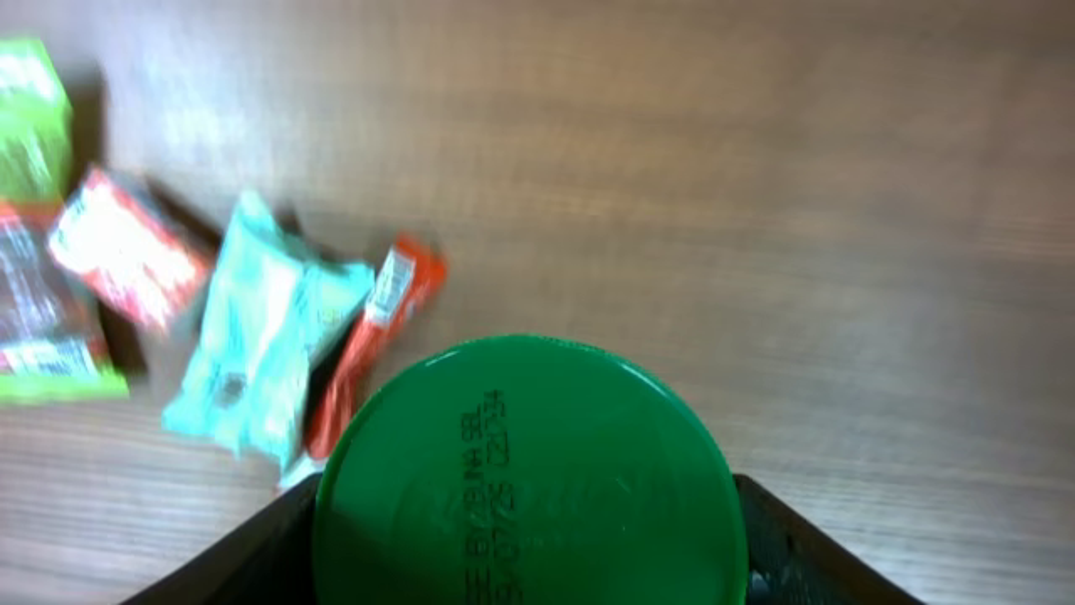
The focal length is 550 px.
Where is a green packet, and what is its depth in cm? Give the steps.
Location: (36, 106)
Edge pixels: (36, 41), (36, 200)
Size in pixels = 200 − 41 = 159 px
True size ≈ 7.7 cm
Distance from the camera = focal length × true size ÷ size in pixels = 550 × 7.7 ÷ 159 = 26.6 cm
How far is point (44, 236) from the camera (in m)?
0.271
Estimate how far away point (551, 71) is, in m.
0.277
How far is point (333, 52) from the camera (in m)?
0.279
